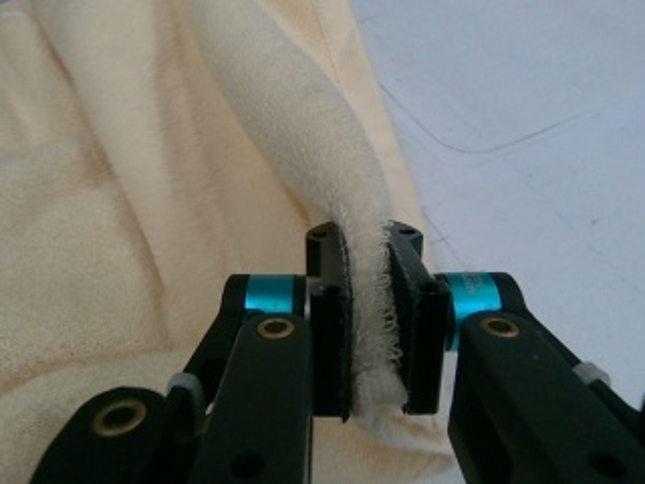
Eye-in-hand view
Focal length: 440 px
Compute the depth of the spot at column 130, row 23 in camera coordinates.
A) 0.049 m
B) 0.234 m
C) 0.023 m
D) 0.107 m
B) 0.234 m
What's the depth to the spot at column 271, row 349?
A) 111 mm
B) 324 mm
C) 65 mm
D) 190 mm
C) 65 mm
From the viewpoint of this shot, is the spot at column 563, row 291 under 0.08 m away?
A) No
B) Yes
A) No
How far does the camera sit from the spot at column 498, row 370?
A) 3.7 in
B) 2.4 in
B) 2.4 in
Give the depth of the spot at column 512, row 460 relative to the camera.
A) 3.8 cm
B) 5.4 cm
B) 5.4 cm
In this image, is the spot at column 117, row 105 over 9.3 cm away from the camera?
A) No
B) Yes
B) Yes
